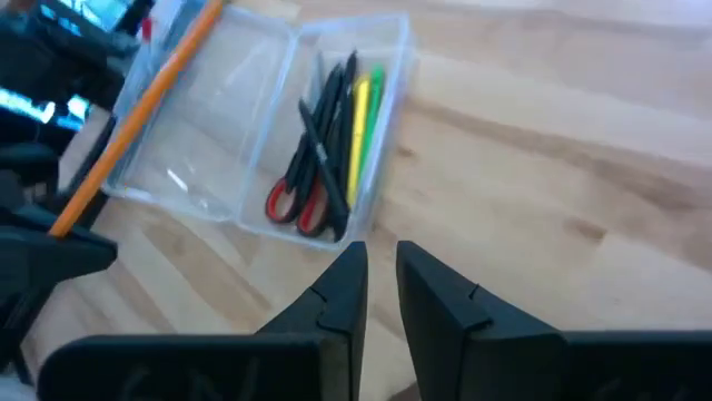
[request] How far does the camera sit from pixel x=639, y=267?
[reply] It's 0.212 meters away.
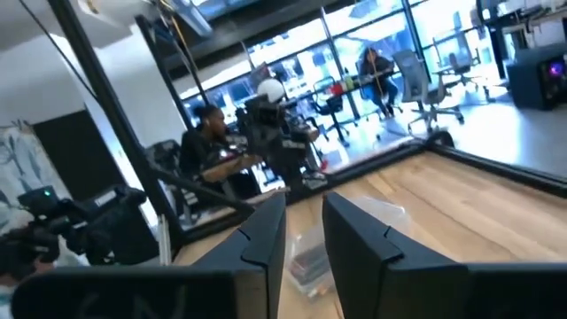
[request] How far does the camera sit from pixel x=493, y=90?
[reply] It's 3.810 meters away.
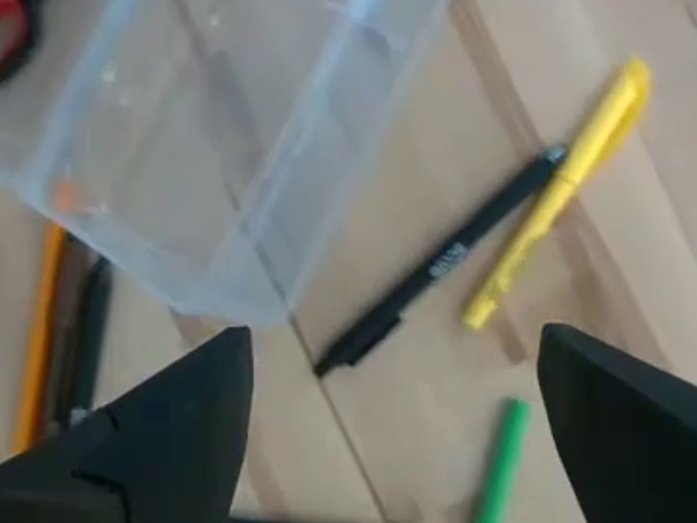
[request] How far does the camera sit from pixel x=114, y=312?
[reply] It's 0.263 meters away.
